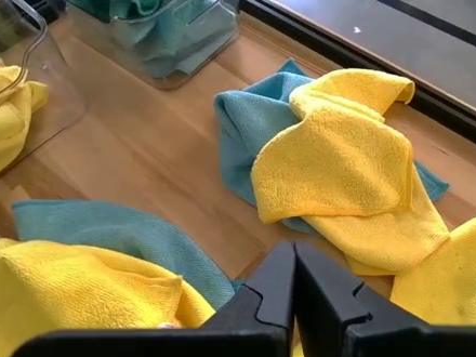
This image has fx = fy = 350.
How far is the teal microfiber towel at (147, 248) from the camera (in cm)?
32.8
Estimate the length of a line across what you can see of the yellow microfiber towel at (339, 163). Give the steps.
True size ≈ 19.9 cm
Edge pixels: (319, 78), (365, 274)
Size in pixels = √((365 − 319)² + (274 − 78)²) = 201 px
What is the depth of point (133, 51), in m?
0.41
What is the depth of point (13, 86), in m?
0.39
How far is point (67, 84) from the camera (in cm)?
45.1
